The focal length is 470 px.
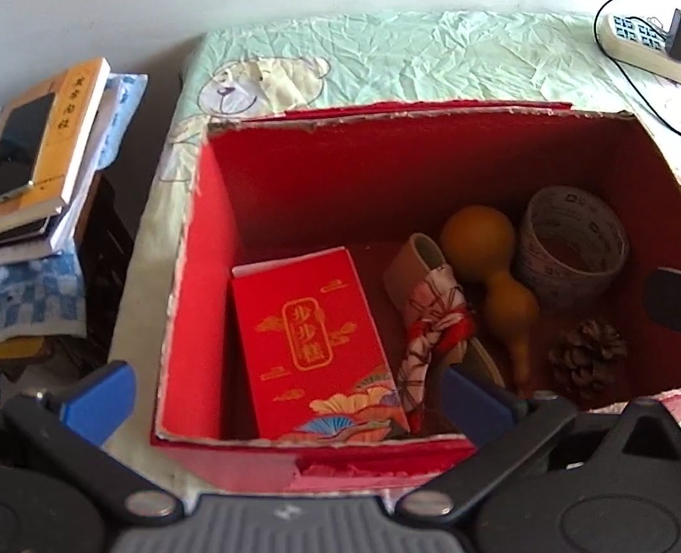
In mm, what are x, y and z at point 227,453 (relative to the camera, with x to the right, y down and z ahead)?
(-41, 67, 166)

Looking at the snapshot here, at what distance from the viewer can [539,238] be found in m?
0.36

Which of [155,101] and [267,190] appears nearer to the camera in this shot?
[267,190]

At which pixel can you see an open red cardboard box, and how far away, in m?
(187, 273), 0.215 m

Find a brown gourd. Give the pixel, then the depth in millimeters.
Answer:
[492,273], 309 millimeters

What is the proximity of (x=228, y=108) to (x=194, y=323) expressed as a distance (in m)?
0.33

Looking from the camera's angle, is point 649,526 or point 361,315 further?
point 361,315

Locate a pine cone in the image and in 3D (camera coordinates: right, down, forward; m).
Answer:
(587, 352), at (0.158, 0.050, 0.270)

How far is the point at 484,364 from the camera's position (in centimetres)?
28.1

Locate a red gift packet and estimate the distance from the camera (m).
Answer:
[309, 344], 0.273 m

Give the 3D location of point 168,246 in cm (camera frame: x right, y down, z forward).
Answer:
(-14.3, -2.5, 37.7)

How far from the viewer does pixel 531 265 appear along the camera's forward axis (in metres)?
0.30

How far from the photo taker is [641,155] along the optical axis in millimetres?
263

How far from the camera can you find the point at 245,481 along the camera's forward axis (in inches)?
8.42

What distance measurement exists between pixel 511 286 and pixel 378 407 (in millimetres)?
122

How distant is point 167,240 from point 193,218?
6.69 inches

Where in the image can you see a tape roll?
[571,242]

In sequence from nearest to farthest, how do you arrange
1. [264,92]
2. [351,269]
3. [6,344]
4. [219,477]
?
1. [219,477]
2. [351,269]
3. [6,344]
4. [264,92]

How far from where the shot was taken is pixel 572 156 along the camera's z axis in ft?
0.97

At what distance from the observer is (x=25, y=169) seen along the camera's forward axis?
1.291 ft

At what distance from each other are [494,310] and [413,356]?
0.07 m

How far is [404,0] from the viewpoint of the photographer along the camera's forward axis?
22.72 inches
